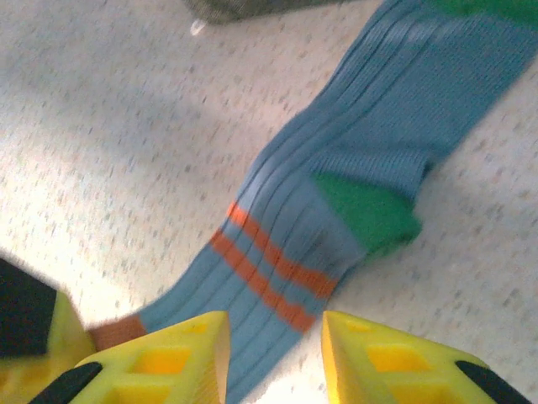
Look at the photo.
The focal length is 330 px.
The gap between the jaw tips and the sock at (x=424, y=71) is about 0.14 metres.
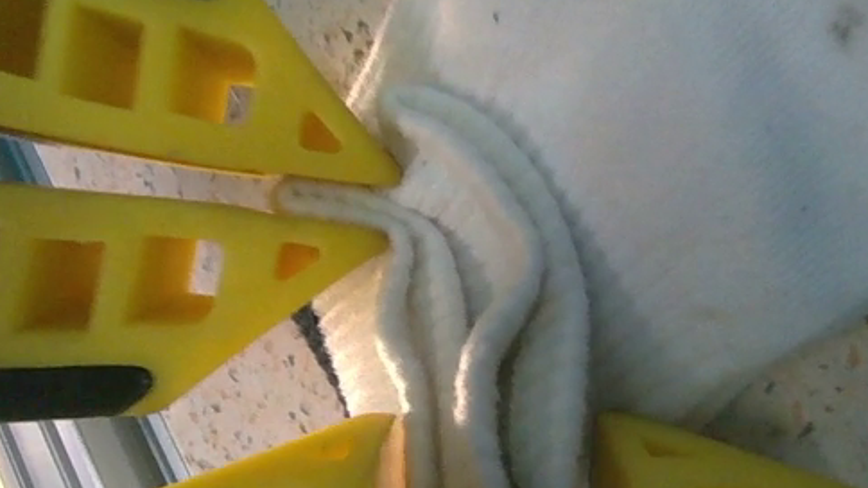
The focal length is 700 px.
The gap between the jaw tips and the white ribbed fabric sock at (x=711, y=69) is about 0.06 metres.
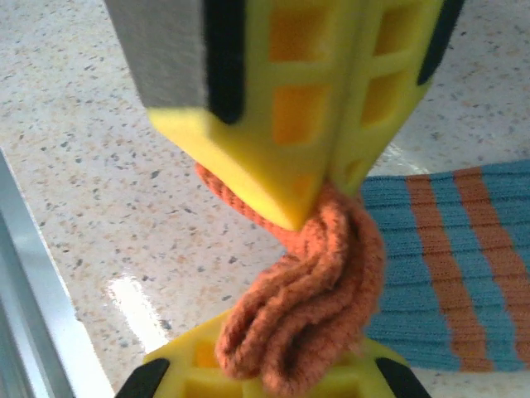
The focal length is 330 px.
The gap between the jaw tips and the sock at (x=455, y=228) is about 0.08 metres.
